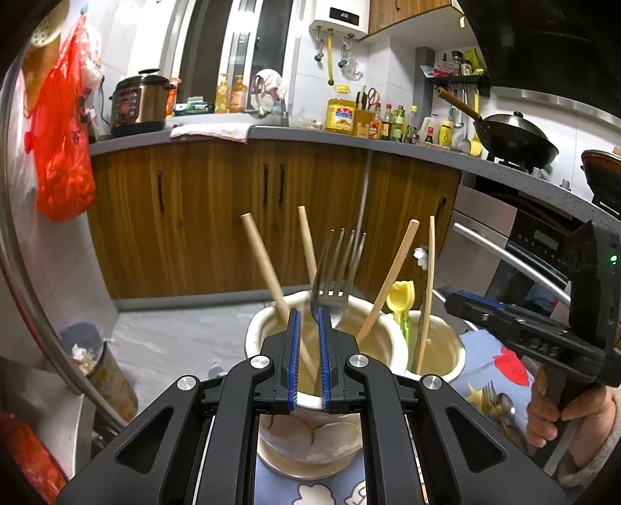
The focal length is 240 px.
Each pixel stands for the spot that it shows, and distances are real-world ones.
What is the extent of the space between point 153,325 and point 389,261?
1.067 meters

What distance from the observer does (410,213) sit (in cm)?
76.1

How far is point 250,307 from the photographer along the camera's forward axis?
1.113 meters

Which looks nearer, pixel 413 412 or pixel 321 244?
pixel 413 412

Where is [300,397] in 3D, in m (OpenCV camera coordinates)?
(-0.004, 0.059, 0.088)

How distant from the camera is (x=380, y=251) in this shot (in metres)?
0.954

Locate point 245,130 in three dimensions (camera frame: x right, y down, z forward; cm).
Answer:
(-22.6, -43.2, 71.8)

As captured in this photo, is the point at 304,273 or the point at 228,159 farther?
the point at 304,273

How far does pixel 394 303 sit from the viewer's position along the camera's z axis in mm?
188

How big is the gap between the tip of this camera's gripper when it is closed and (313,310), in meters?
0.013

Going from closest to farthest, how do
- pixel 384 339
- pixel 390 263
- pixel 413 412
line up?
pixel 413 412 → pixel 384 339 → pixel 390 263

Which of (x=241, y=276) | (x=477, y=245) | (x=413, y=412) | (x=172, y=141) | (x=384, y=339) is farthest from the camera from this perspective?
(x=241, y=276)

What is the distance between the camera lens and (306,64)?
3.673 ft

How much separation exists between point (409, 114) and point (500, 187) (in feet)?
3.075

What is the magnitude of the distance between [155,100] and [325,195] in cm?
86.9

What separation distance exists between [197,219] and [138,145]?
37.5cm

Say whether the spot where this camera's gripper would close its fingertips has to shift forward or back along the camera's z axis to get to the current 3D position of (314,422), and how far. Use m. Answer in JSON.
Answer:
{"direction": "back", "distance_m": 0.037}

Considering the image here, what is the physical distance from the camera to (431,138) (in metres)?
1.077

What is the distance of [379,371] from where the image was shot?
73 mm

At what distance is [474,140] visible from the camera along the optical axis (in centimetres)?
90.9

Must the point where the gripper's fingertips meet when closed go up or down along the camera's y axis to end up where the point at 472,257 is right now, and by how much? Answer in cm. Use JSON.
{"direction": "up", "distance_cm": 3.3}

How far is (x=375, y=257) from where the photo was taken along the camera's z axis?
3.250ft

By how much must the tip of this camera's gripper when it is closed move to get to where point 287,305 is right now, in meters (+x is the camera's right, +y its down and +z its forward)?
(-0.013, -0.006, 0.005)

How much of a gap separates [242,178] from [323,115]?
2.505 feet

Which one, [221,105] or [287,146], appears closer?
[287,146]

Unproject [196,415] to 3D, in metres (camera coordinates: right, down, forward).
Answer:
(-0.035, 0.049, 0.055)

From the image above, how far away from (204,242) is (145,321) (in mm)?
497
